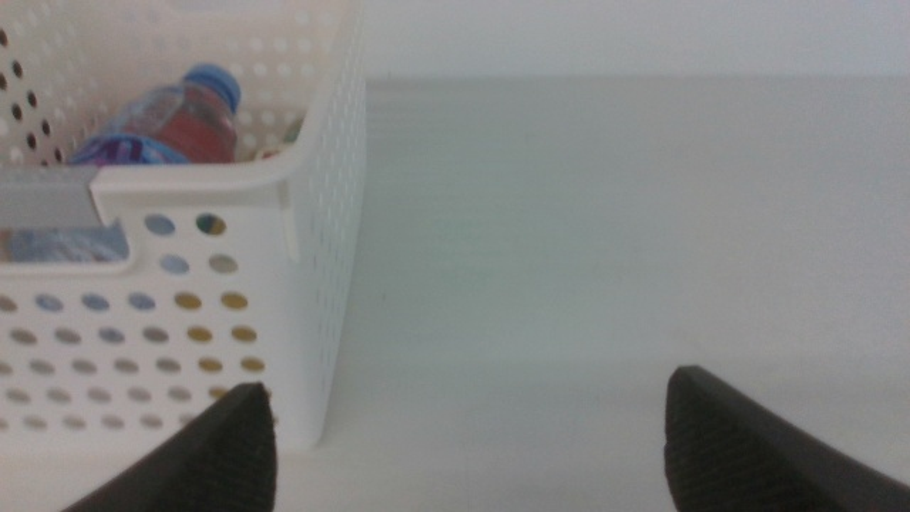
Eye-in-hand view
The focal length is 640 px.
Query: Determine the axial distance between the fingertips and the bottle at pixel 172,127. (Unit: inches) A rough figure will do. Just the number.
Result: 10
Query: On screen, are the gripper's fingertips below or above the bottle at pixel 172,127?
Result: below
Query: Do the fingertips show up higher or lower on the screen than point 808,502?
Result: higher
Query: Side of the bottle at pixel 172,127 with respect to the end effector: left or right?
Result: left
